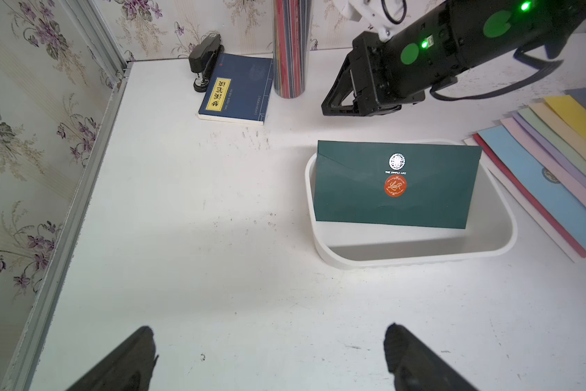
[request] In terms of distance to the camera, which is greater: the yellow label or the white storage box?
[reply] The yellow label.
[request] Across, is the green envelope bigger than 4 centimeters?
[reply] Yes.
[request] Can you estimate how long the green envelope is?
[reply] 20.4 centimeters.
